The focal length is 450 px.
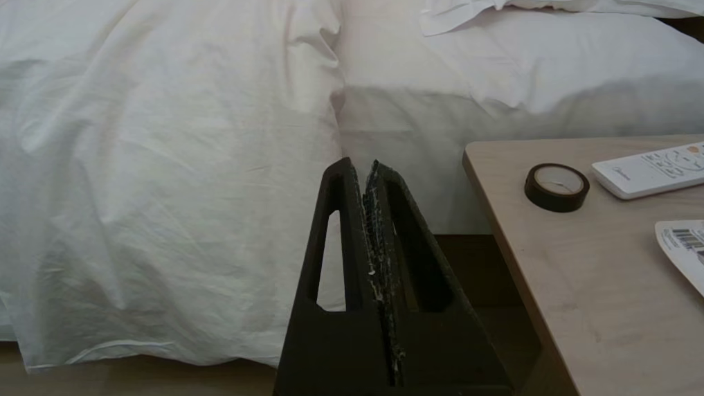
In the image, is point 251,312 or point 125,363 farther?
point 125,363

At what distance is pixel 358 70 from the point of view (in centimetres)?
52.5

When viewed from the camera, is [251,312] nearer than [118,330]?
Yes

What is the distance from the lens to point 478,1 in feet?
1.86

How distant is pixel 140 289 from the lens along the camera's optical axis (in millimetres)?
477

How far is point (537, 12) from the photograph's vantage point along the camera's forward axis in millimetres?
618

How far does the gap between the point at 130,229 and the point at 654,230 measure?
1.632 feet

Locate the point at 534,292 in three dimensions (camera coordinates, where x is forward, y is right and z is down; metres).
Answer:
(0.360, 0.143, 0.074)

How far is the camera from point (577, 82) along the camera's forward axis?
0.53 m

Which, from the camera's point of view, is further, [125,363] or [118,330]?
[125,363]

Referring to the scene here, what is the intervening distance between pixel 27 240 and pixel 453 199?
1.658 feet

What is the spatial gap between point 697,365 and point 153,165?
475mm

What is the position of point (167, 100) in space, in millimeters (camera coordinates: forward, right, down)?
(449, -188, -99)

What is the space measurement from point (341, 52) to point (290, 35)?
0.09 m

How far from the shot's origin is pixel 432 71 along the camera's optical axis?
53.4cm

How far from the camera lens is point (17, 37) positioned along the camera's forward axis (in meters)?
0.45

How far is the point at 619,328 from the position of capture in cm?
33.5

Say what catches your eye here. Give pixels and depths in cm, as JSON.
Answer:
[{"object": "duvet", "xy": [116, 152], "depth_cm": 44.9}]
